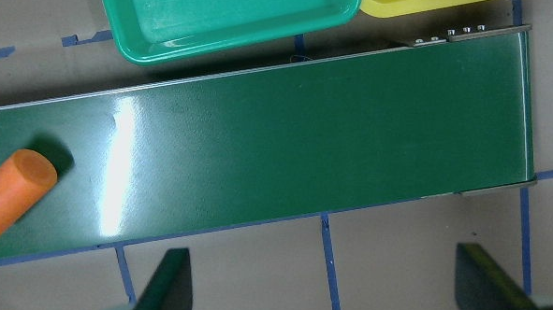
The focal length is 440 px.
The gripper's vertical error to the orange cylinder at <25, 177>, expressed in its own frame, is 4cm down.
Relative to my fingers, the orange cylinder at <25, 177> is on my left.
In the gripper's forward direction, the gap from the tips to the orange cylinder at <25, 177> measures 23cm.
